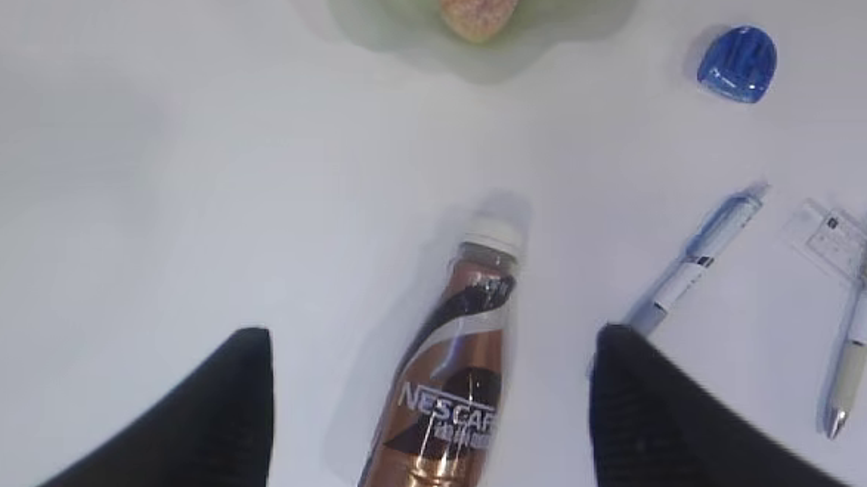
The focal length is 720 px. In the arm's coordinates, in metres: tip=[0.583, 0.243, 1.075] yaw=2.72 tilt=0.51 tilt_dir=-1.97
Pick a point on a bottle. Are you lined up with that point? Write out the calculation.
Bottle: at (423, 470)
Spot straight below the gripper: (430, 318)
Offset right in the image ≈ -0.003 m
Offset up in the image ≈ -0.070 m
Image right, in the arm's axes = (cos(yaw), sin(yaw)) = (cos(2.72), sin(2.72)) = (-0.912, 0.409)
Image up, in the arm's axes = (-sin(yaw), cos(yaw)) = (-0.409, -0.912)
Move = offset right * image right + offset up * image up = -0.003 * (-0.912, 0.409) + (-0.070) * (-0.409, -0.912) = (0.031, 0.063) m
New position = tip + move = (0.583, 0.243) + (0.031, 0.063) = (0.614, 0.306) m
Distance to move = sqrt(0.031^2 + 0.063^2) = 0.070 m
Lined up (within 0.02 m)? 0.070 >= 0.02, so no
